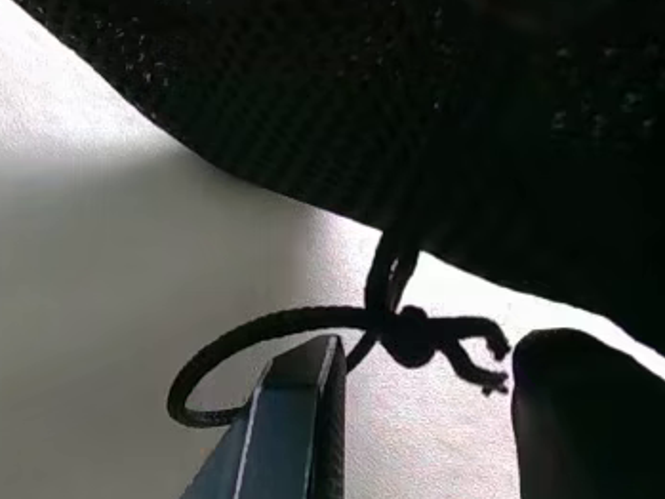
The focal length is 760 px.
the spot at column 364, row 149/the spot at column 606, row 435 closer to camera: The spot at column 606, row 435.
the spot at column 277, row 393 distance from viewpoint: 77 mm.
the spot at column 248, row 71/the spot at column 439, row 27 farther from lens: The spot at column 248, row 71.
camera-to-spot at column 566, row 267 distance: 87 mm.
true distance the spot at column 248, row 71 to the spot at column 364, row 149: 20 mm.
